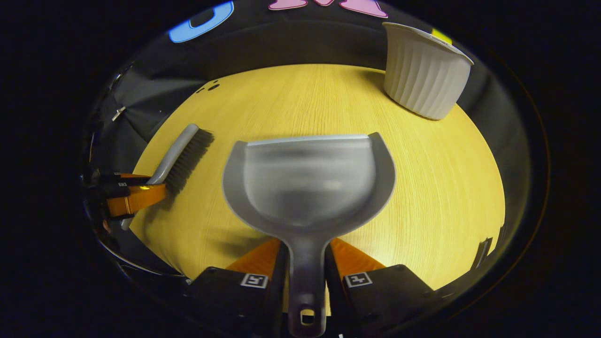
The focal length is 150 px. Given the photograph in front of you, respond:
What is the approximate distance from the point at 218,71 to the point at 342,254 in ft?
2.67

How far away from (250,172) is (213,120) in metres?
0.23

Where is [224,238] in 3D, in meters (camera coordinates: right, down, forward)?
(-0.101, 0.098, 0.161)

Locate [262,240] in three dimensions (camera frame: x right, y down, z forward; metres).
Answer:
(-0.046, 0.091, 0.157)

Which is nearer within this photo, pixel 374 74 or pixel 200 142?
pixel 200 142

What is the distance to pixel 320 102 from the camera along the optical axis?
0.908 ft

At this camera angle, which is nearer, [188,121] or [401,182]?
[401,182]

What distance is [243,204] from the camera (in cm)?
15.4

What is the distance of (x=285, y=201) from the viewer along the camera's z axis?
164 millimetres

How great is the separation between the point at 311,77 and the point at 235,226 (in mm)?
449

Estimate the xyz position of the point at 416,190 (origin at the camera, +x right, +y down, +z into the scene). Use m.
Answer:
(0.160, 0.028, 0.162)

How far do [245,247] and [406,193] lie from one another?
0.22m

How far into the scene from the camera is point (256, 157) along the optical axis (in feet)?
0.61

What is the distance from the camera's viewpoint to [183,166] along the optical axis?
0.22 metres

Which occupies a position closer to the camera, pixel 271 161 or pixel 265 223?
pixel 265 223

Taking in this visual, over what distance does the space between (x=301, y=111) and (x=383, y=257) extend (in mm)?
298

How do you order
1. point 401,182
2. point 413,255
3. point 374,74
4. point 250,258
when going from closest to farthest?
1. point 250,258
2. point 413,255
3. point 401,182
4. point 374,74

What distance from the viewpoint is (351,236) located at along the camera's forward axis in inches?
5.84

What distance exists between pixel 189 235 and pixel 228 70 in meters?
0.72

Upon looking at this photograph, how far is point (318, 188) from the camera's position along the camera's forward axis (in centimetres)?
16.7

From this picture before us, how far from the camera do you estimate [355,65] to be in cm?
40.9

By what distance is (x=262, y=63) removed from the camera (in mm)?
440

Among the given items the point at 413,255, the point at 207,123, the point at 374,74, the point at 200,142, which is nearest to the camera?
the point at 413,255
